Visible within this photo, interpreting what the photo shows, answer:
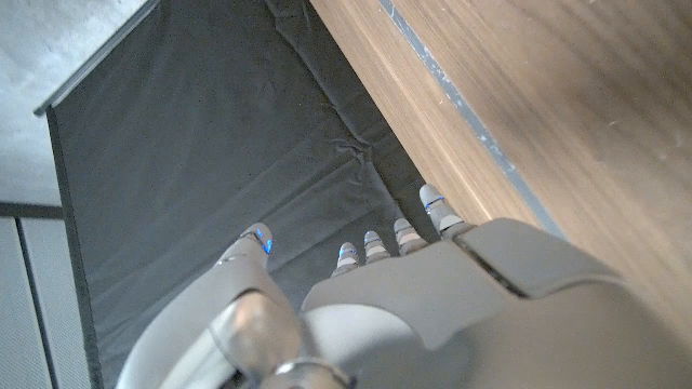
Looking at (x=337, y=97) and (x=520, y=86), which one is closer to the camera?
(x=520, y=86)

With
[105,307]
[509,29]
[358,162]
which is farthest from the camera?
[105,307]

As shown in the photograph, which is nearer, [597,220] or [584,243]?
[597,220]

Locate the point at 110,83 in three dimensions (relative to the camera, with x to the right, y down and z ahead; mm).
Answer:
(-674, -316, 705)

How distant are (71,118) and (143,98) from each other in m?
0.26

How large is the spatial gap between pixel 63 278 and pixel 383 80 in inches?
34.18

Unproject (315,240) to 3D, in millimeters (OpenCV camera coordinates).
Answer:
(-53, 74, 493)

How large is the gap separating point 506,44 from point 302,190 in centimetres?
41.7

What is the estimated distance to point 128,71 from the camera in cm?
69.8

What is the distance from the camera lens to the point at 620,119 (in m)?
0.12

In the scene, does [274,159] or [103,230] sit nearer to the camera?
[274,159]

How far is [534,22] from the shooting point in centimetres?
12.7

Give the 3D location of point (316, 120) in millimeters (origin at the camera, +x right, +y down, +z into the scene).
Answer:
(-55, -166, 538)

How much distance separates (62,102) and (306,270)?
3.000ft

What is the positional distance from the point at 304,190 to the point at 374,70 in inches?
9.92

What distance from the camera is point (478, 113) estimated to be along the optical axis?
21.1 centimetres

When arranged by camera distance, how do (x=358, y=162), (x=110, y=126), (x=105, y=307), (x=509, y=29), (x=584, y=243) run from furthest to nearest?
(x=110, y=126)
(x=105, y=307)
(x=358, y=162)
(x=584, y=243)
(x=509, y=29)

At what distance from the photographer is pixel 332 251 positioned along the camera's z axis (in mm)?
482

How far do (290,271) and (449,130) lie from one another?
376mm

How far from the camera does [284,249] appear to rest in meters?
0.50

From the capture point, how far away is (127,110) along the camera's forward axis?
0.67 m

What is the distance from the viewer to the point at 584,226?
16.8cm

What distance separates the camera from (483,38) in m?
0.16
